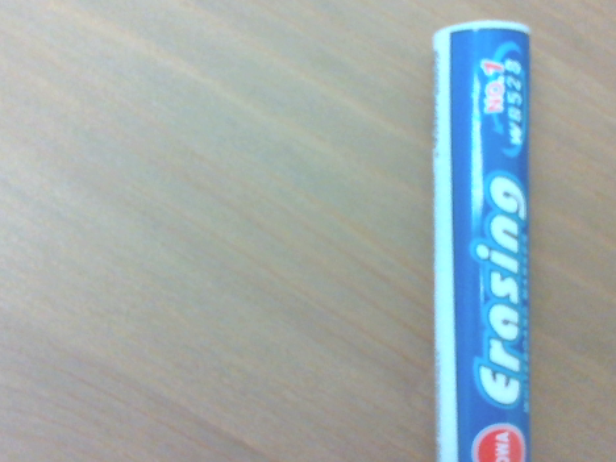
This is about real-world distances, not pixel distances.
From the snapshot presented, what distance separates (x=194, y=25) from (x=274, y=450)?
0.277ft

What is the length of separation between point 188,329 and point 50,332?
0.086 ft

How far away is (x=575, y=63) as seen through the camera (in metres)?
0.159

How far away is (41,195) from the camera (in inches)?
6.03

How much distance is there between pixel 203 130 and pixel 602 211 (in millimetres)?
81

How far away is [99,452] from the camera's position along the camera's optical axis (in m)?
0.156

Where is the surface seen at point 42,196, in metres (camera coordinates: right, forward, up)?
(-0.051, 0.153, 0.007)

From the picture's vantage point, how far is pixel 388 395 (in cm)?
16.0

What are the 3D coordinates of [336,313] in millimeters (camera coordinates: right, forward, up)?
(6, 158, -16)

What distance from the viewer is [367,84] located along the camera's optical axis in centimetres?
15.7

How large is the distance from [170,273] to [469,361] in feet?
0.192

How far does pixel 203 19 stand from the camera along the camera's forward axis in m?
0.154

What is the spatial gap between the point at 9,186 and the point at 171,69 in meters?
0.038

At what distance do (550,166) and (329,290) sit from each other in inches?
1.99

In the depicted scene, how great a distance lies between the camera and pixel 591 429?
0.163m

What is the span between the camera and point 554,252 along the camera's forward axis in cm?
16.1

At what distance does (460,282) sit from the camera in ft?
0.473

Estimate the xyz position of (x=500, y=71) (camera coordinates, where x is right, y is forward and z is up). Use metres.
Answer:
(0.034, 0.140, 0.028)
